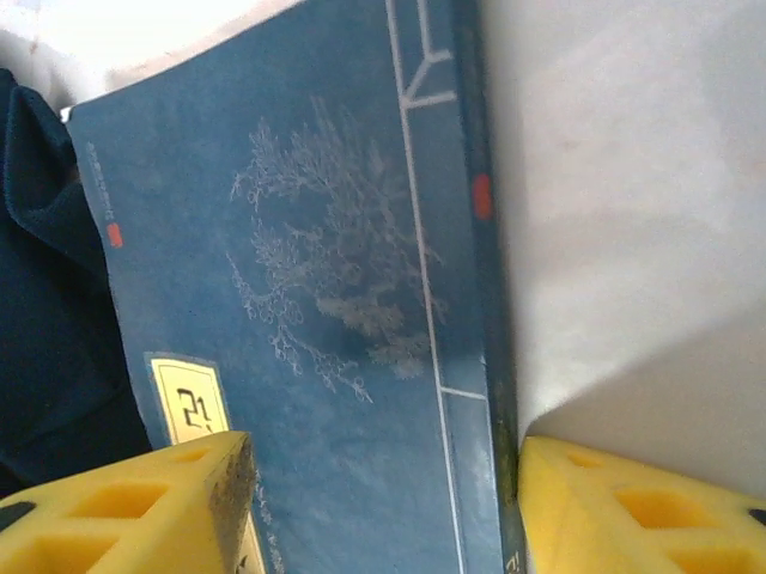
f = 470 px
Question: Shift the hand to face the dark blue printed booklet at (x=289, y=188): how much over and up or down? (Unit: centimeters)
Answer: Left by 2.0 centimeters, up by 4.7 centimeters.

Question: What's the distance to the dark blue printed booklet at (x=289, y=188) from the camera position? (Unit: centimeters)
Answer: About 9.6 centimeters.

